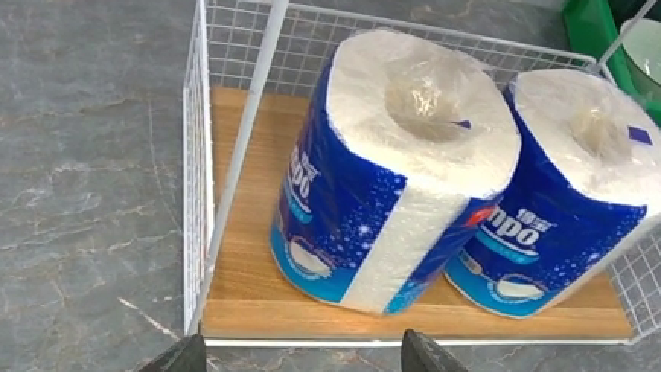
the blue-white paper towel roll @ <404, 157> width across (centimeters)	9.6
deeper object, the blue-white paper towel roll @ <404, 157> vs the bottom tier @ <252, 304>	bottom tier
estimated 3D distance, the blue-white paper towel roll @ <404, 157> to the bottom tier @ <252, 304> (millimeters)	123
